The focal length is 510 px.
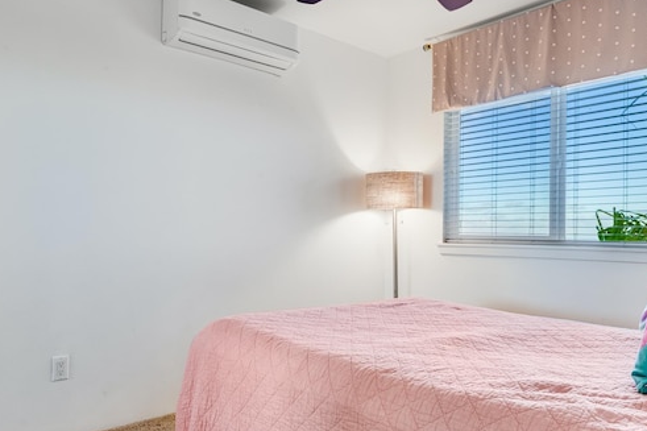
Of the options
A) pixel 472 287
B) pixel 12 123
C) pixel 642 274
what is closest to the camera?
pixel 12 123

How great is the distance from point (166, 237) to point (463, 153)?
79.1 inches

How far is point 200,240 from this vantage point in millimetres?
2790

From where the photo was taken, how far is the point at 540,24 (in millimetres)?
2950

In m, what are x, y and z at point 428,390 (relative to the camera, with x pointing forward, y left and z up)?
(1.12, -0.23, -0.39)

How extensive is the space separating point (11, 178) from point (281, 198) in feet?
4.91

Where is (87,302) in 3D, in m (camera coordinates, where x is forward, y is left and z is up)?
(2.37, 1.12, -0.41)

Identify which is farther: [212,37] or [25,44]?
[212,37]

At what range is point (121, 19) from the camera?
2.53 metres

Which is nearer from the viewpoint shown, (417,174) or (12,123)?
(12,123)

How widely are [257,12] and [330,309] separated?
1.68 meters

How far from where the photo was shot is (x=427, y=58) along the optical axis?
3.59 meters

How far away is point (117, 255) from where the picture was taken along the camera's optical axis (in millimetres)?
2476

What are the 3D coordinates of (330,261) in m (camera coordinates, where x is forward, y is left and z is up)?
(3.47, -0.04, -0.32)

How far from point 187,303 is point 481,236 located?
1910 mm

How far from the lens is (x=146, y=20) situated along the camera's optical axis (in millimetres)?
2617

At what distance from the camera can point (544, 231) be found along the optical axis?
3049mm

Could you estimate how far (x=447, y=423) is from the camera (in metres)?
1.03

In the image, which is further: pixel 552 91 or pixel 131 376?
pixel 552 91

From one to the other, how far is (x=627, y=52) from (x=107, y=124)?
261cm

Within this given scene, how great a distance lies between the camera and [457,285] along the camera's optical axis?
3372mm

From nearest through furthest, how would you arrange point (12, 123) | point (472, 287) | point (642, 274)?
point (12, 123)
point (642, 274)
point (472, 287)

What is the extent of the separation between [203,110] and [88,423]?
170 centimetres
